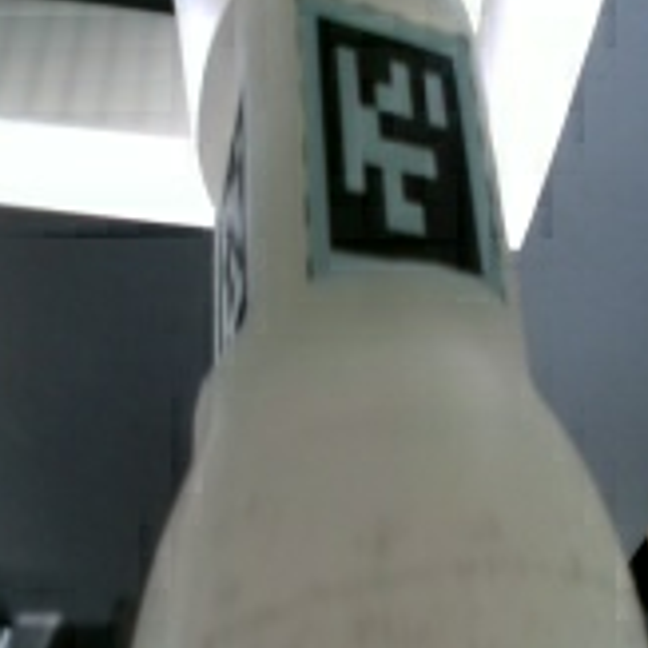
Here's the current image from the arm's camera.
Query: In this picture, how far from the camera is the spot at (506,53)?
[A] 16.3 cm
[B] 35.8 cm
Result: [A] 16.3 cm
Query: How far is the spot at (562,113) from where the picture was taken?
[A] 17.2 cm
[B] 7.8 cm
[C] 5.3 cm
[D] 11.6 cm
Result: [A] 17.2 cm
Query: Checking: how far is the spot at (566,168) from my camera right now?
[A] 42.5 cm
[B] 150.0 cm
[C] 22.7 cm
[D] 79.9 cm
Result: [C] 22.7 cm
Query: how far away is the spot at (630,288) from the camera in this shot
[A] 54.2 cm
[B] 113.5 cm
[C] 237.3 cm
[D] 25.9 cm
Result: [D] 25.9 cm
Query: Find which of the spot at (161,463) and the spot at (37,320) lies farther from the camera.
[A] the spot at (37,320)
[B] the spot at (161,463)
Result: [B] the spot at (161,463)
Query: How far does the spot at (622,244) lie from the point of view of this shot?
[A] 24.7 cm
[B] 48.5 cm
[C] 34.6 cm
[D] 67.9 cm
Result: [A] 24.7 cm
Query: What is the direct line distance between the spot at (562,113) and the spot at (161,463)?
[A] 22.9 cm
[B] 39.2 cm
Result: [A] 22.9 cm
Query: need distance the spot at (622,244) to the spot at (37,320)
[A] 15.4 cm
[B] 37.7 cm
[C] 24.1 cm
Result: [C] 24.1 cm
